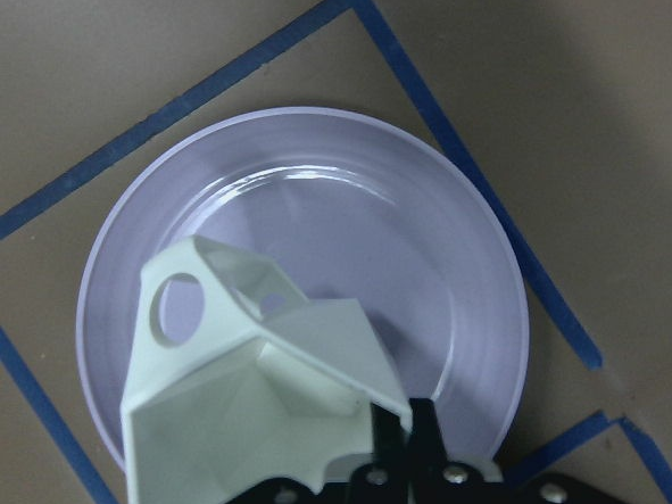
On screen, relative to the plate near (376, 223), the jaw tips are lower.
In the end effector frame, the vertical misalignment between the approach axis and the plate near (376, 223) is 5.4 centimetres up.
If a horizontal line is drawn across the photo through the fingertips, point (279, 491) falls below it.
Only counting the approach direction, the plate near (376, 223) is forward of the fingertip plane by 9.6 centimetres.
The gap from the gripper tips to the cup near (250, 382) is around 7.0 centimetres.
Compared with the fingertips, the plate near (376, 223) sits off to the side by 0.8 centimetres left.
